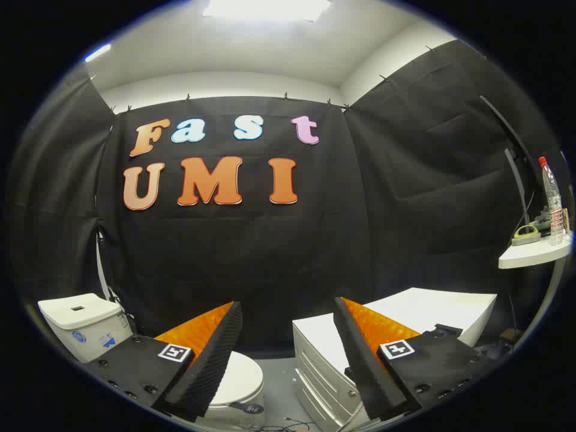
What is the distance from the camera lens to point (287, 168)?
1212mm

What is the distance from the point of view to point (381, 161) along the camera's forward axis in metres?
1.151

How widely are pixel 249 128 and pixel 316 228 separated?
2.975 ft

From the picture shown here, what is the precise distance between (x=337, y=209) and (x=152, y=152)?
4.514 feet

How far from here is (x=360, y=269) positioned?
1.233 metres

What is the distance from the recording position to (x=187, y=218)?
1.069 meters

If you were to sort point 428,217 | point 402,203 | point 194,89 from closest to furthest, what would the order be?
1. point 428,217
2. point 402,203
3. point 194,89

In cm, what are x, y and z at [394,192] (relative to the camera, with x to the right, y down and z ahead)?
(67.5, -17.5, 108.9)

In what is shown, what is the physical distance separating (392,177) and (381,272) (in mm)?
748

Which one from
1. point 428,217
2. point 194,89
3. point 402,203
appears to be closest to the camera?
point 428,217

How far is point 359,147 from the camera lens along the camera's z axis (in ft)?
4.287

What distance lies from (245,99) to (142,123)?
2.870 feet

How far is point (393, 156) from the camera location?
3.500 ft

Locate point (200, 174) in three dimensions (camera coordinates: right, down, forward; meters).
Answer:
(-0.547, -0.300, 1.094)

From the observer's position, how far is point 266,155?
1197mm

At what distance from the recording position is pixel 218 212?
1.107 meters

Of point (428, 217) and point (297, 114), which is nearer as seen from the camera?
point (428, 217)

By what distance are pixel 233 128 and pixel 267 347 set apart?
1.828 meters

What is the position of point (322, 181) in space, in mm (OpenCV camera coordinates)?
(230, -265, 1263)

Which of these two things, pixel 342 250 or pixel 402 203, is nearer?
pixel 402 203

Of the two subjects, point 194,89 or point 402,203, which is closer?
point 402,203

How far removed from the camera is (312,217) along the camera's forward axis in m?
1.217

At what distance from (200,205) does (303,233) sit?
2.195 feet
